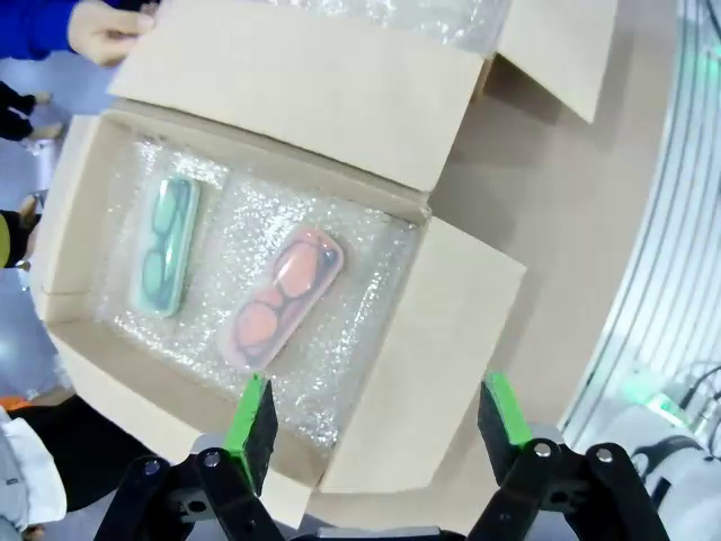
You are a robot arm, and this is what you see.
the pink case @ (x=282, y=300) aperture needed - 5 cm
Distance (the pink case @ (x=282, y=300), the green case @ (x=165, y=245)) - 16 cm
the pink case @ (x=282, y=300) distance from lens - 43 cm
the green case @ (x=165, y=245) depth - 43 cm
